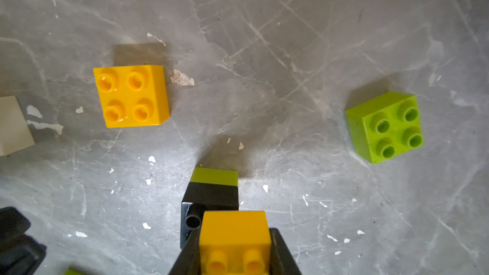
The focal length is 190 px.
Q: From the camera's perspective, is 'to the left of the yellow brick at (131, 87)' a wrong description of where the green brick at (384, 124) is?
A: yes
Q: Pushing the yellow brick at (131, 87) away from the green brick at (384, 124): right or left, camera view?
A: left
